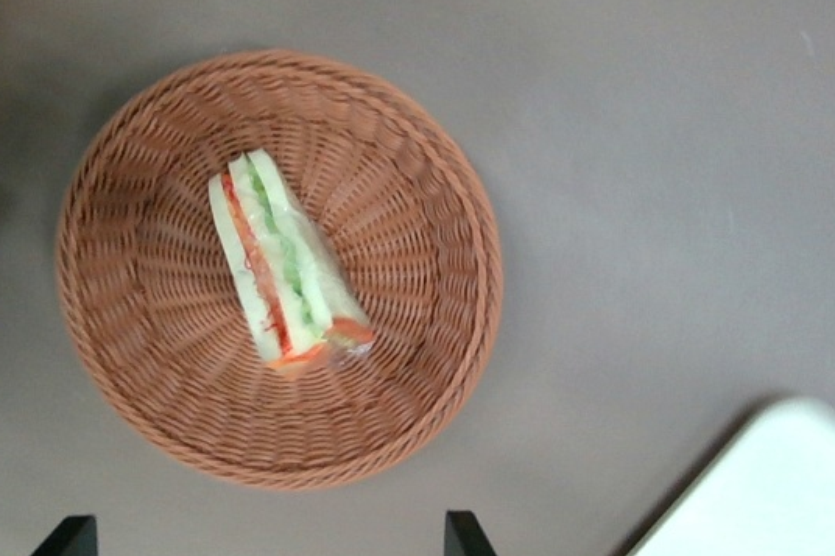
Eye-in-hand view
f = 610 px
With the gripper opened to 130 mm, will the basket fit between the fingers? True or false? false
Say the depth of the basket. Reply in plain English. Maybe 440 mm.
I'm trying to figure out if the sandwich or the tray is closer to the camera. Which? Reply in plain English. The sandwich is nearer the lens.
